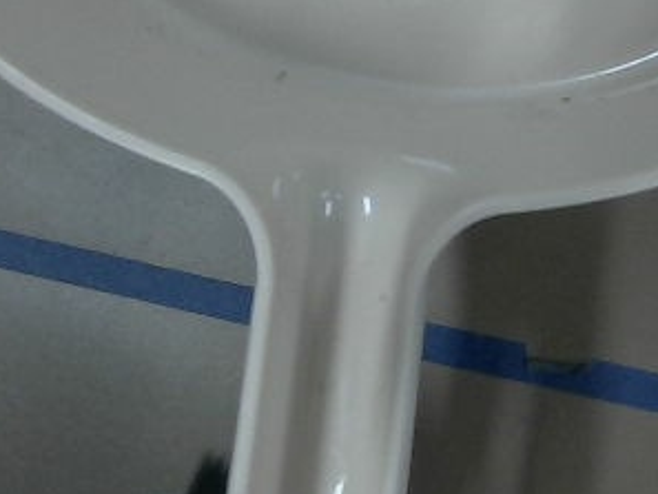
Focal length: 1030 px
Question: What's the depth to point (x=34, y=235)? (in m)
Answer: Approx. 0.263 m.

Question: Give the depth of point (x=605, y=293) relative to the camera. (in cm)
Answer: Approx. 24.2 cm.

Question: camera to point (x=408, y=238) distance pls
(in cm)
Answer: Approx. 17.9 cm.

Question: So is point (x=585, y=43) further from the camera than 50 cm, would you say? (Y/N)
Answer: N.

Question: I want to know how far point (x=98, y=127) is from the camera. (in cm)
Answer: Approx. 18.4 cm.

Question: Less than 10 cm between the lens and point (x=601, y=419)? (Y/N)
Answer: N.

